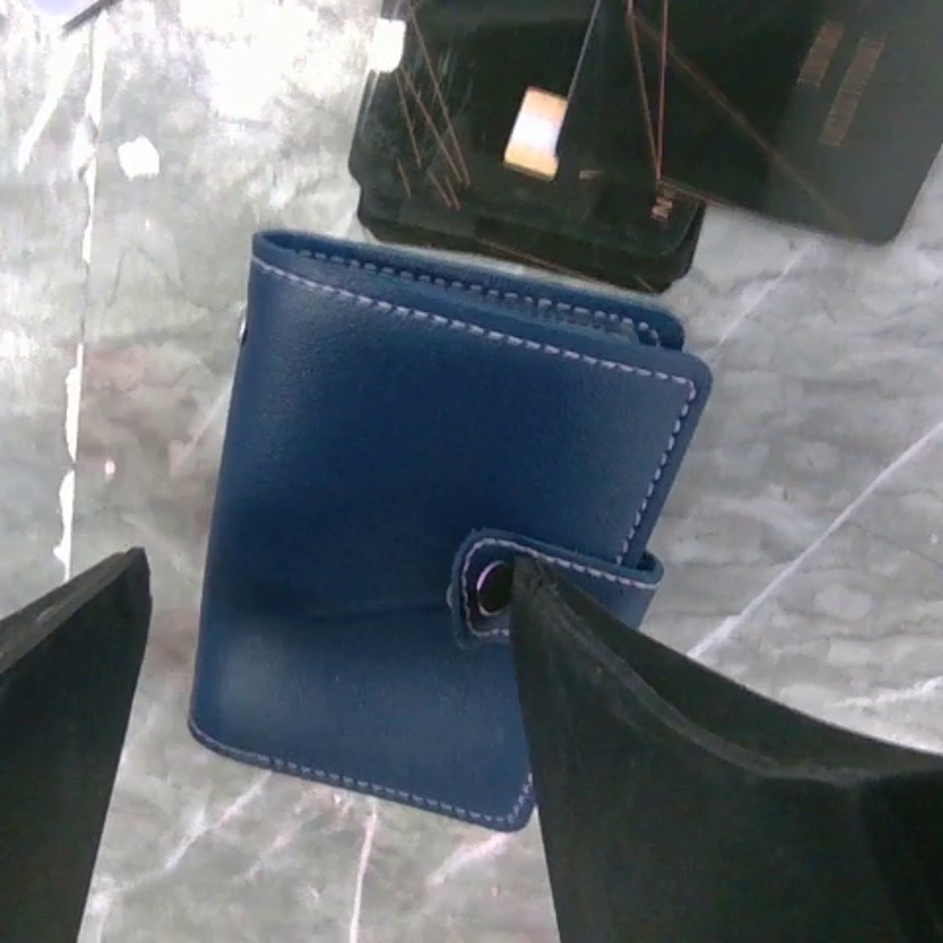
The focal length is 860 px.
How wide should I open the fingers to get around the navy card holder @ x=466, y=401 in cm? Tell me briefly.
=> Just about 7.6cm.
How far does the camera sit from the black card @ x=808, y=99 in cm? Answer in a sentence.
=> The camera is 12.5cm from the black card @ x=808, y=99.
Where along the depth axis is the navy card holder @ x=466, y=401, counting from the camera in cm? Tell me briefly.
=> About 13.3cm.
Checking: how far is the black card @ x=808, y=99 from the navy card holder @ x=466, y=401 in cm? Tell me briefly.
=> About 6.7cm apart.
